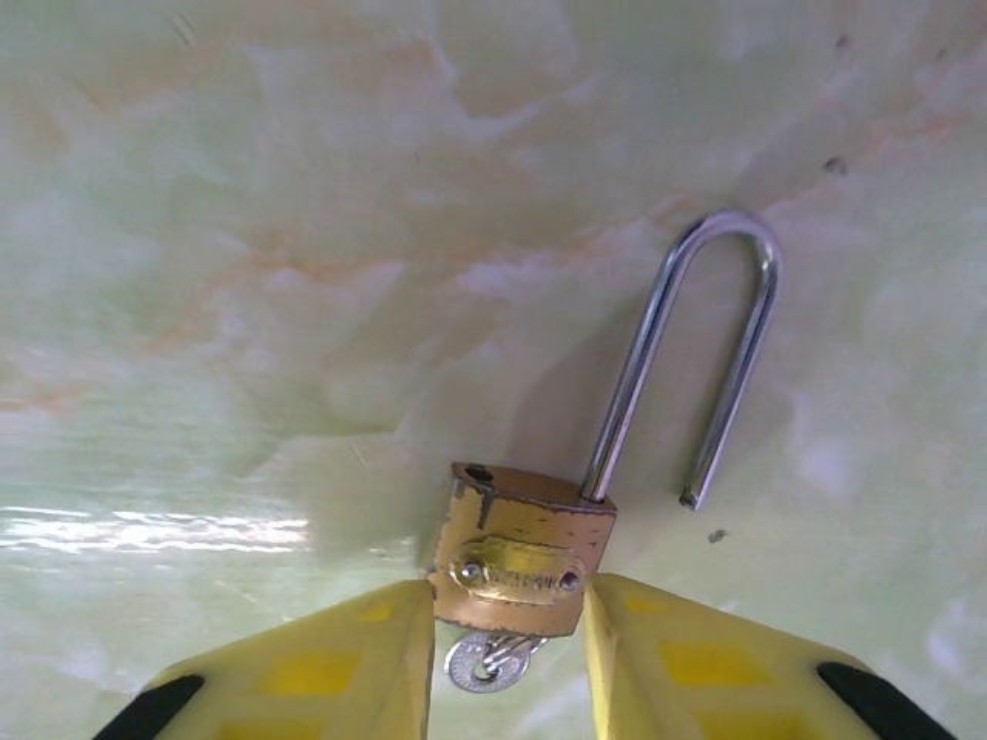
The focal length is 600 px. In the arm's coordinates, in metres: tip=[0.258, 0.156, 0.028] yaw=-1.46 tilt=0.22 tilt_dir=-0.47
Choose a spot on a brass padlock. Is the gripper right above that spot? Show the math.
Brass padlock: at (522, 540)
Where the gripper would land: (502, 575)
Error right in the picture ~ 0.004 m
Error up in the picture ~ 0.006 m
Picture right, in the arm's axes = (cos(yaw), sin(yaw)) = (cos(-1.46), sin(-1.46)) = (0.111, -0.994)
Picture up, in the arm's axes = (-sin(yaw), cos(yaw)) = (0.994, 0.111)
Move = error right * picture right + error up * picture up = 0.004 * (0.111, -0.994) + 0.006 * (0.994, 0.111) = (0.006, -0.003) m
Goal = tip + move = (0.258, 0.156) + (0.006, -0.003) = (0.264, 0.153) m
Length of the move = sqrt(0.006**2 + (-0.003)**2) = 0.007 m
Lined up (within 0.02 m)? 0.007 < 0.02, so yes
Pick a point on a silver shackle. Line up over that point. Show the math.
Silver shackle: at (759, 319)
Where the gripper would land: (502, 575)
Error right in the picture ~ 0.051 m
Error up in the picture ~ 0.039 m
Picture right, in the arm's axes = (cos(yaw), sin(yaw)) = (cos(-1.46), sin(-1.46)) = (0.111, -0.994)
Picture up, in the arm's axes = (-sin(yaw), cos(yaw)) = (0.994, 0.111)
Move = error right * picture right + error up * picture up = 0.051 * (0.111, -0.994) + 0.039 * (0.994, 0.111) = (0.044, -0.046) m
Goal = tip + move = (0.258, 0.156) + (0.044, -0.046) = (0.302, 0.110) m
Length of the move = sqrt(0.044**2 + (-0.046)**2) = 0.064 m
Lined up already (within 0.02 m)? 0.064 >= 0.02, so no
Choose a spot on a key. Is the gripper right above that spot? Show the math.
Key: at (491, 663)
Where the gripper would land: (502, 575)
Error right in the picture ~ -0.002 m
Error up in the picture ~ -0.023 m
Picture right, in the arm's axes = (cos(yaw), sin(yaw)) = (cos(-1.46), sin(-1.46)) = (0.111, -0.994)
Picture up, in the arm's axes = (-sin(yaw), cos(yaw)) = (0.994, 0.111)
Move = error right * picture right + error up * picture up = -0.002 * (0.111, -0.994) + (-0.023) * (0.994, 0.111) = (-0.023, -0.001) m
Goal = tip + move = (0.258, 0.156) + (-0.023, -0.001) = (0.235, 0.155) m
Length of the move = sqrt((-0.023)**2 + (-0.001)**2) = 0.023 m
Lined up (within 0.02 m)? 0.023 >= 0.02, so no
